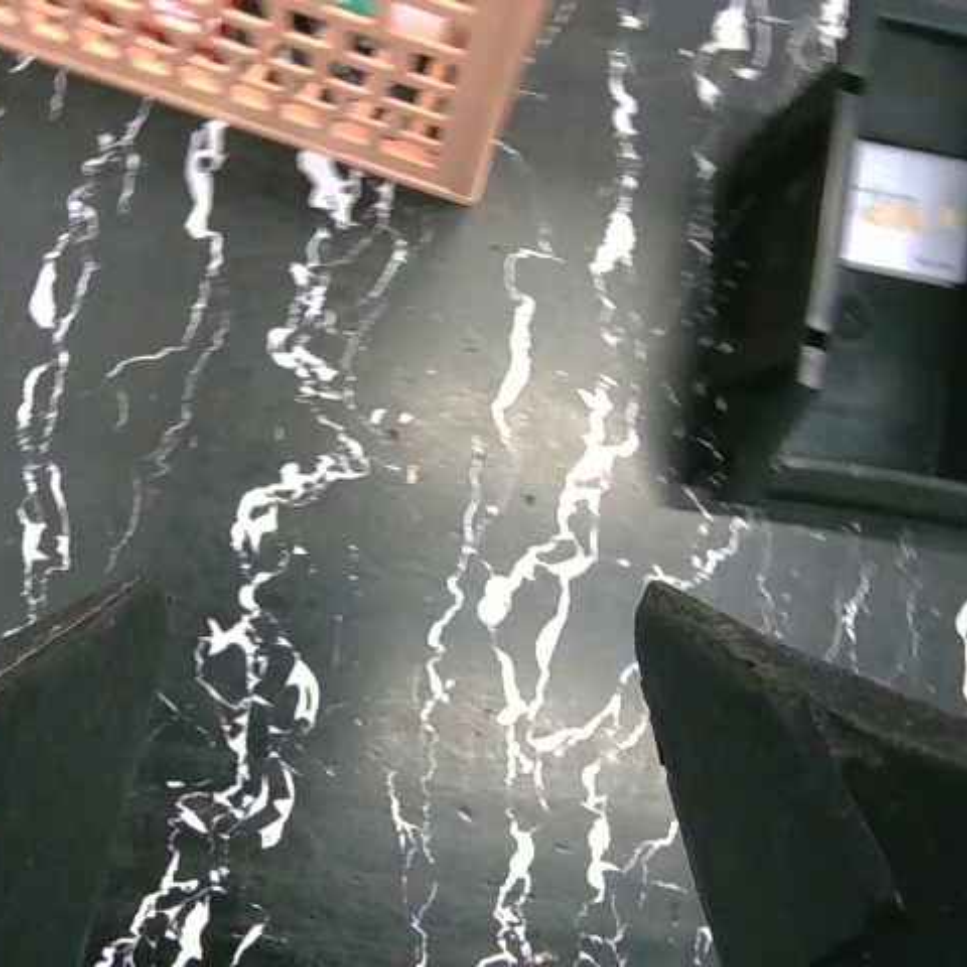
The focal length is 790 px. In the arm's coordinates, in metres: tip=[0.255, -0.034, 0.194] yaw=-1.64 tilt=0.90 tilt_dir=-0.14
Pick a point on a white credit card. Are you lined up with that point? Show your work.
White credit card: pixel (913, 200)
Where the gripper would land, going straight down: (370, 545)
Offset right in the image ≈ 0.238 m
Offset up in the image ≈ 0.151 m
Image right, in the arm's axes = (cos(yaw), sin(yaw)) = (cos(-1.64), sin(-1.64)) = (-0.069, -0.998)
Image up, in the arm's axes = (-sin(yaw), cos(yaw)) = (0.998, -0.069)
Move = offset right · image right + offset up · image up = 0.238 · (-0.069, -0.998) + 0.151 · (0.998, -0.069) = (0.134, -0.248) m
Goal = tip + move = (0.255, -0.034) + (0.134, -0.248) = (0.389, -0.282) m
Length of the move = √(0.134² + (-0.248)²) = 0.282 m
Lined up (within 0.02 m)? 0.282 ≥ 0.02, so no
